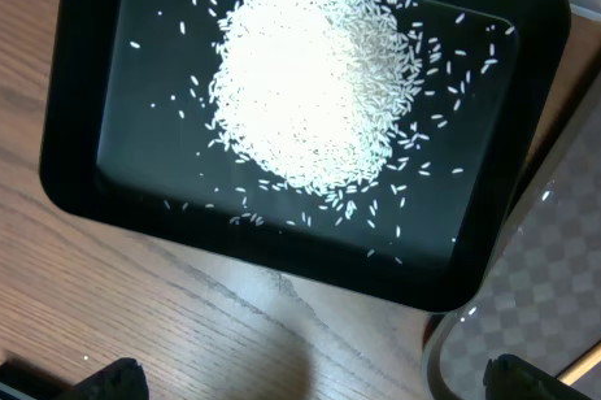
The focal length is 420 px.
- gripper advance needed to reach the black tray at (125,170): 20 centimetres.
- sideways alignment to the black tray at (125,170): Left: 13 centimetres.
